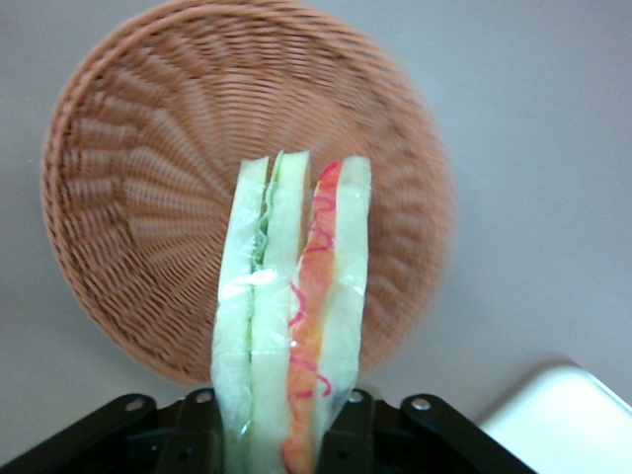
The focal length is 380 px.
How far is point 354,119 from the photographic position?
0.28m

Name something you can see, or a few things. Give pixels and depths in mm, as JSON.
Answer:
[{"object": "tray", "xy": [563, 416], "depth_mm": 353}, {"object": "basket", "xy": [129, 197], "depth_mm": 315}, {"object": "sandwich", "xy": [291, 327], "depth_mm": 115}]

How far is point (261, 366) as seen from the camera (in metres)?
0.11

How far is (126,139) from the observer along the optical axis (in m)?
0.30

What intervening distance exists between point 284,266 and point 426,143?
0.16 m

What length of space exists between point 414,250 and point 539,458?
26.4 cm

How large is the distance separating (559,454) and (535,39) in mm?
369

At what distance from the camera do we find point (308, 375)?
110mm

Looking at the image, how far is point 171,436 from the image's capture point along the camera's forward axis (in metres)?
0.09

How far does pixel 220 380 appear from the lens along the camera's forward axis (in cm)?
11.4

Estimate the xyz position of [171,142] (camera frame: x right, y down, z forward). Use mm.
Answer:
(-117, -79, 303)

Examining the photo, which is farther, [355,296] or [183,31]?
[183,31]

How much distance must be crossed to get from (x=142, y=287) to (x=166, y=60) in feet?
0.60

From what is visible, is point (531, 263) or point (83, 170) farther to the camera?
point (531, 263)

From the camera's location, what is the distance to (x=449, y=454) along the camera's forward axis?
93 mm

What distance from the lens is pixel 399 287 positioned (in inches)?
11.39

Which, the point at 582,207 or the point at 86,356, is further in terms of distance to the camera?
the point at 86,356

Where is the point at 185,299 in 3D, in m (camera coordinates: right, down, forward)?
(-0.117, 0.050, 0.335)
